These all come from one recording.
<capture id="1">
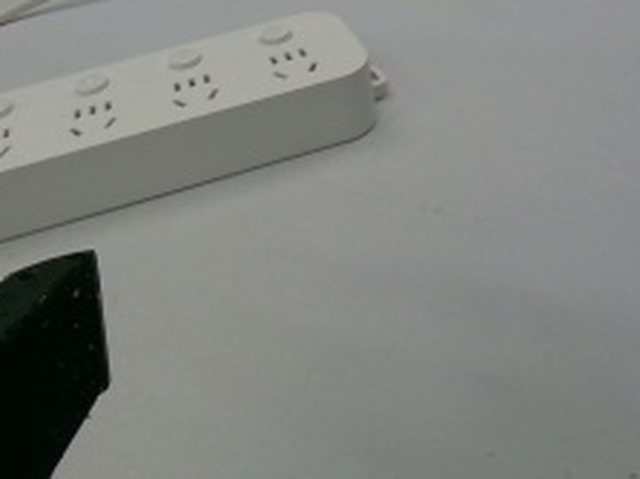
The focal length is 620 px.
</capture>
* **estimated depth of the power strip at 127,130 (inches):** 9
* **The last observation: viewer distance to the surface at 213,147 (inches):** 10
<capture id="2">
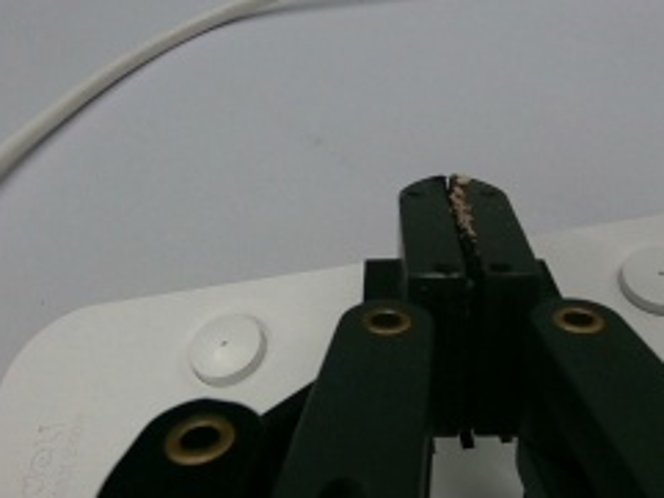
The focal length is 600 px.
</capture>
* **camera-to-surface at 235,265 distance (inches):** 7
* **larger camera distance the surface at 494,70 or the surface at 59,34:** surface at 59,34
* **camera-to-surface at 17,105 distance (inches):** 10
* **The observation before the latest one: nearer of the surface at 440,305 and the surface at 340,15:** surface at 440,305
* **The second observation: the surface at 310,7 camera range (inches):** 11
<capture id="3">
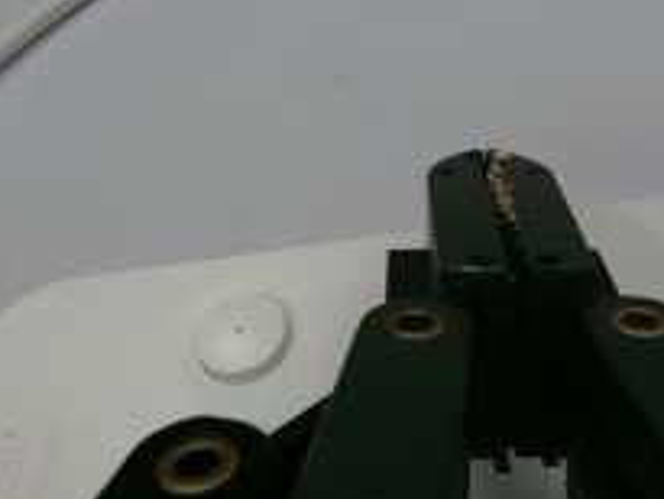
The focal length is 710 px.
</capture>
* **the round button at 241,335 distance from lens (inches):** 4
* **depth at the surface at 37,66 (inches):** 9
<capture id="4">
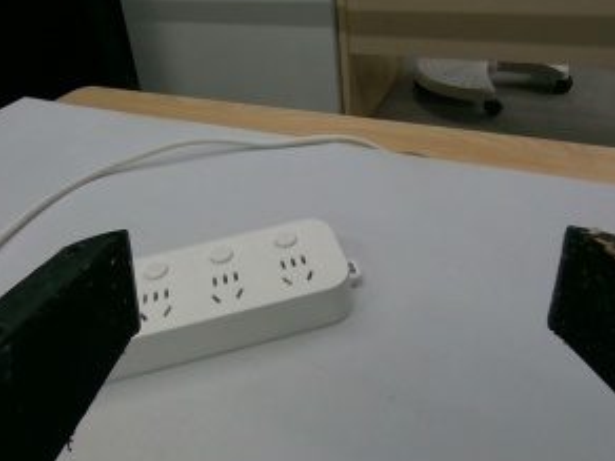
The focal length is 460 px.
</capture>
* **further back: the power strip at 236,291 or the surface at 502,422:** power strip at 236,291
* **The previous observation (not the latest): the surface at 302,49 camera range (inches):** 8
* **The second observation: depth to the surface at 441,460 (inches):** 3
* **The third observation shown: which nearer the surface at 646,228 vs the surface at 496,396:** surface at 496,396
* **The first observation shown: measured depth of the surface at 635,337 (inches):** 7
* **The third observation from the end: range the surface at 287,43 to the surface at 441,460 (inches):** 8
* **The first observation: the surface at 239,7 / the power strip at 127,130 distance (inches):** 7
